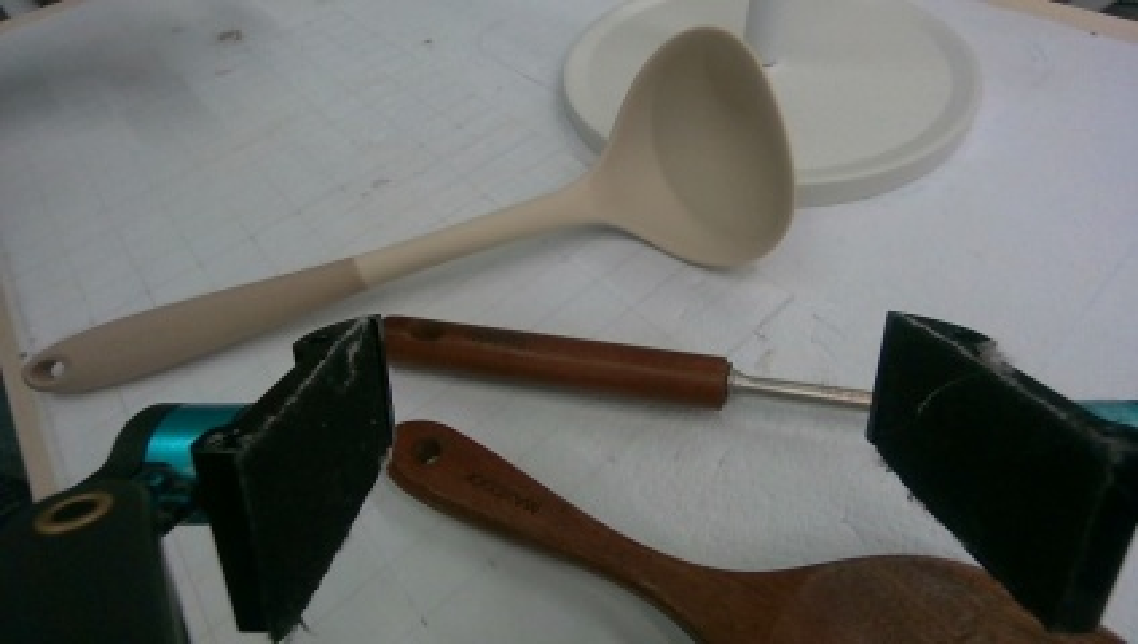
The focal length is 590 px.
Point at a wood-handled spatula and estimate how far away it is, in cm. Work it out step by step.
Pixel: (556, 360)
Opposite edges: (623, 394), (630, 344)
Apparent size = √((630 − 623)² + (394 − 344)²) = 50 px
Real size ≈ 1.7 cm
Distance = focal length × real size ÷ apparent size = 590 × 1.7 ÷ 50 = 20.1 cm
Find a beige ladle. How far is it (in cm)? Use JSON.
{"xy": [672, 173], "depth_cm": 23.4}
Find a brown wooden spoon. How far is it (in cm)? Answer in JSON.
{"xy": [699, 570], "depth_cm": 15.0}
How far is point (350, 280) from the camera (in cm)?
22.0
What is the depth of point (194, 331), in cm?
21.7
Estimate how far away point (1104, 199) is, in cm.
23.6
